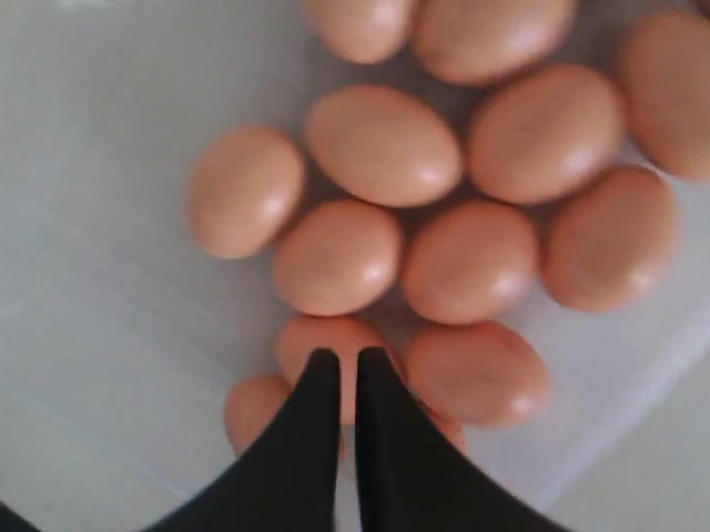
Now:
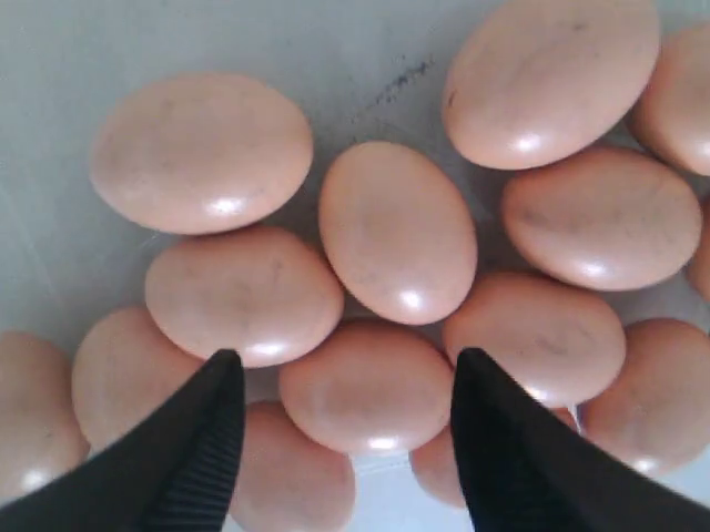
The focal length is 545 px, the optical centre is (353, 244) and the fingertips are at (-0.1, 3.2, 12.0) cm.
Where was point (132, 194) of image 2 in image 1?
[226, 242]
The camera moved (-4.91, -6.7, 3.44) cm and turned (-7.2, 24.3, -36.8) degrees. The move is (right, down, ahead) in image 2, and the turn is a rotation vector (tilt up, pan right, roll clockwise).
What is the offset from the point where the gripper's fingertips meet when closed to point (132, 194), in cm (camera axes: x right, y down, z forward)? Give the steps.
In image 1: (226, 242)
Lens distortion: small
Without the rotation = (226, 242) rotated by (7.2, -24.3, 36.8) degrees = (10, -8)
Parallax in y = -8 - 194 = -202 px
Pixels from centre = -8 - 244 = -252 px
Depth = (focal length × move down - pixels from centre × move ahead) / parallax = (545 × (-6.7) - (-252) × 3.44) / (-202) = (-3651.5 - (-866.88)) / (-202) = -2784.62 / (-202) = 13.8 cm
Right of the camera = (x - centre x) × depth / focal length = (132 - 353) × 13.8 / 545 = -5.6 cm
Down from the camera = (y - centre y) × depth / focal length = (194 - 244) × 13.8 / 545 = -1.3 cm
Offset = (right, down, depth) - fingertips = (-5.6, -1.3, 13.8) - (-0.1, 3.2, 12.0) = (-5.5, -4.5, 1.8) cm
Between the fingers? no
